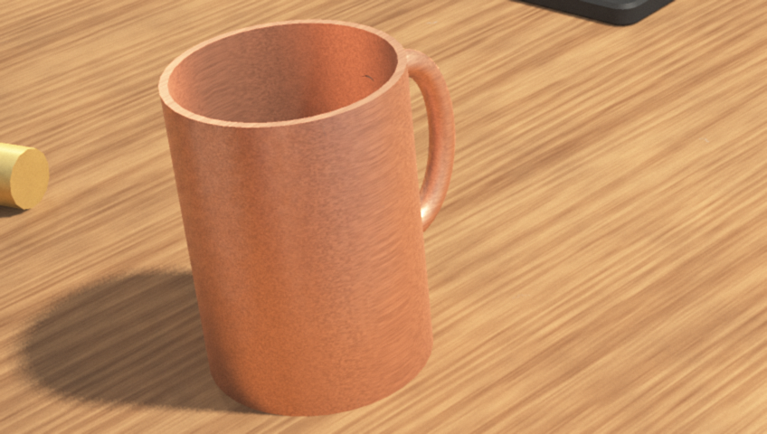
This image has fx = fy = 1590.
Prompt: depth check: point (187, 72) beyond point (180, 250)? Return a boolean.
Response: False

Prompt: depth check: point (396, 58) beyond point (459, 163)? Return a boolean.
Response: False

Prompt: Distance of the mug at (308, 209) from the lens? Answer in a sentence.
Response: That's 50.4 cm.

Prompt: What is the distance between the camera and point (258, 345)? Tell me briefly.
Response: Looks like 53.4 cm.

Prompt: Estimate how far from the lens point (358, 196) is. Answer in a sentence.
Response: Its depth is about 50.9 cm.

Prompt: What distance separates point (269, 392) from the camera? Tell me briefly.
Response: About 54.3 cm from the camera.

